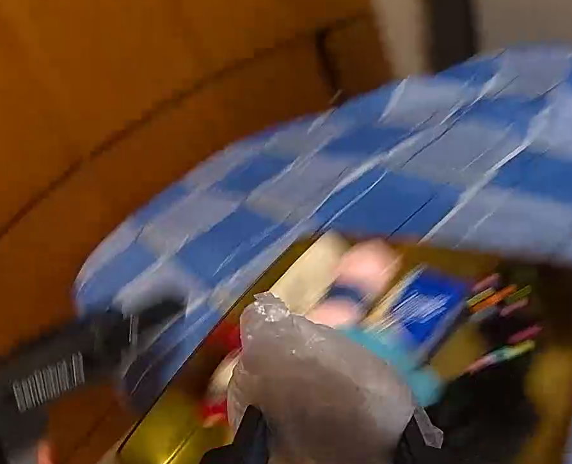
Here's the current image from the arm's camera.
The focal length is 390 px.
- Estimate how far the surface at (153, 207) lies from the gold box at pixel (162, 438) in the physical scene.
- Straight line: 62.7 cm.
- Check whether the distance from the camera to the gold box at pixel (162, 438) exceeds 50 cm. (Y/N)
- N.
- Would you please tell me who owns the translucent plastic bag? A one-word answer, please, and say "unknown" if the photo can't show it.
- Unknown
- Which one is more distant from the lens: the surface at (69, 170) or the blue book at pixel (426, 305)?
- The surface at (69, 170).
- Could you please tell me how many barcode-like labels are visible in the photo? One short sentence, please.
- There is one barcode-like label visible.
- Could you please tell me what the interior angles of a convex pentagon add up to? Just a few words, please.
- 540 degrees
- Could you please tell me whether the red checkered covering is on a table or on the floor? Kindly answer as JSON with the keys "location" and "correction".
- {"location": "table", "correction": "The checkered covering is blue and pale grey or white, not red."}
